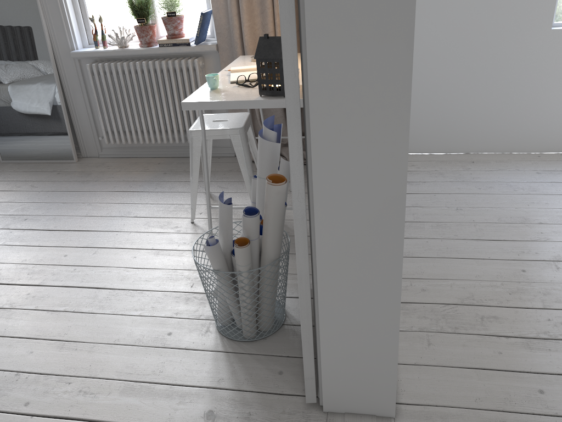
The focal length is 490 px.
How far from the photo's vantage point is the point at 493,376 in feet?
5.38

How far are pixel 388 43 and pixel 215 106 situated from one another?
1.20m

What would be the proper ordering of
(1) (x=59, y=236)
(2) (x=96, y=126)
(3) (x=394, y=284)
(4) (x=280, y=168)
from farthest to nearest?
(2) (x=96, y=126)
(1) (x=59, y=236)
(4) (x=280, y=168)
(3) (x=394, y=284)

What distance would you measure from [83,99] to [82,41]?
0.42 metres

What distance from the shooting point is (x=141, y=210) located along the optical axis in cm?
297

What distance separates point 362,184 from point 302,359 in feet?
2.82

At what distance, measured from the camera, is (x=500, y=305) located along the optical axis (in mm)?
1962

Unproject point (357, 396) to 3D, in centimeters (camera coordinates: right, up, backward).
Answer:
(24, -58, -151)

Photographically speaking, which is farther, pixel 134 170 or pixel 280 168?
pixel 134 170

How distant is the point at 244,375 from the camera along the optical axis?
1727mm

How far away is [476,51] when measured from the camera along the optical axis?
3099 mm

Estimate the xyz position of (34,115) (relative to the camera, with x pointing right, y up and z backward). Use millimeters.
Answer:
(-1881, 719, -3720)

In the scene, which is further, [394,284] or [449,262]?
[449,262]

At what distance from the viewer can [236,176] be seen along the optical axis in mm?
3342

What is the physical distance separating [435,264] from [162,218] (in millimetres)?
1546

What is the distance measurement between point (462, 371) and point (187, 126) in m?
2.54

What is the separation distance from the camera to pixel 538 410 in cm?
151

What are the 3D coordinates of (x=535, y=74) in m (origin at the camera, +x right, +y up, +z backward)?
(1.63, 0.86, -3.10)

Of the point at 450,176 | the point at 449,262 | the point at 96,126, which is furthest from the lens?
the point at 96,126

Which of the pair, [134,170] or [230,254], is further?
[134,170]

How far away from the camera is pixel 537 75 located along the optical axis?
10.2 feet

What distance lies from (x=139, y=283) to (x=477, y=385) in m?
1.49

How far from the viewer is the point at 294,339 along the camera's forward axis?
1867mm
